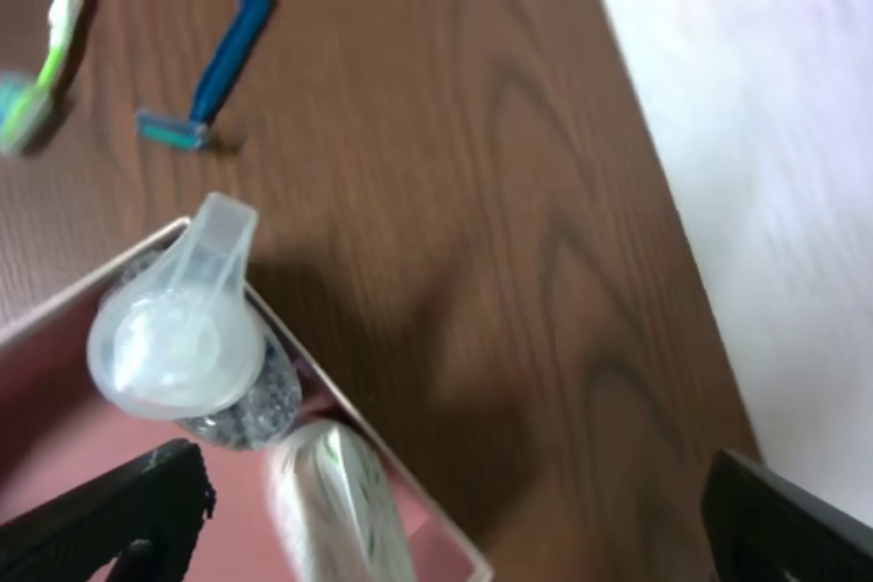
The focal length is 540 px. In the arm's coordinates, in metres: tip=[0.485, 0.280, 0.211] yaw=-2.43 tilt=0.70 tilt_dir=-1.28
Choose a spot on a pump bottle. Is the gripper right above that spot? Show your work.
Pump bottle: pixel (181, 339)
Going straight down, the gripper lands at: (320, 431)
Gap right in the picture: about -0.057 m
Gap up in the picture: about 0.033 m
Picture right, in the arm's axes = (cos(yaw), sin(yaw)) = (cos(-2.43), sin(-2.43)) = (-0.757, -0.653)
Picture up, in the arm's axes = (-sin(yaw), cos(yaw)) = (0.653, -0.757)
Move = gap right * picture right + gap up * picture up = -0.057 * (-0.757, -0.653) + 0.033 * (0.653, -0.757) = (0.065, 0.012) m
New position = tip + move = (0.485, 0.280) + (0.065, 0.012) = (0.550, 0.292) m
Distance to move = sqrt(0.065^2 + 0.012^2) = 0.066 m
Lined up (within 0.02 m)? 0.066 >= 0.02, so no
